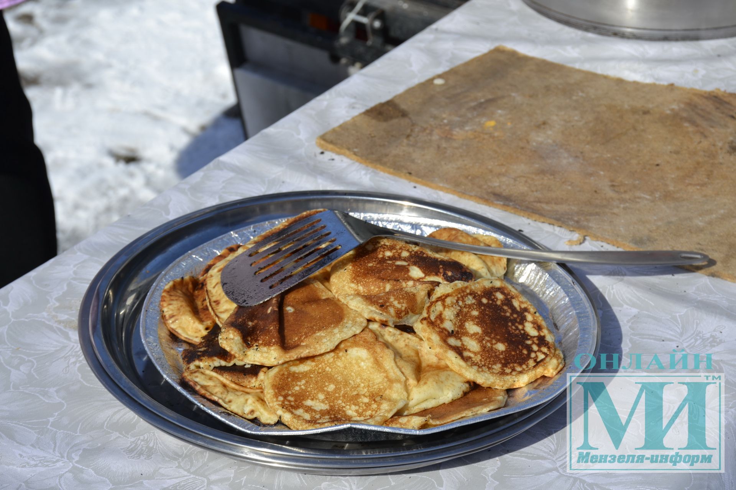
What's the camera's distance to the long metal handle at x=567, y=255? -> 72.2 cm.
What's the length of the vector from the metal spatula at x=354, y=232 to the golden brown pancake at x=290, y=326? -> 9.7 cm.
How long is the stack of pancakes at x=363, y=336 at its longest point? -> 25.6 cm.
What is the maximum extent of the long metal handle at x=567, y=255? -> 24.6 cm.
Determine whether the metal spatula at x=354, y=232 or the golden brown pancake at x=290, y=326 is larger by longest dimension. -> The metal spatula.
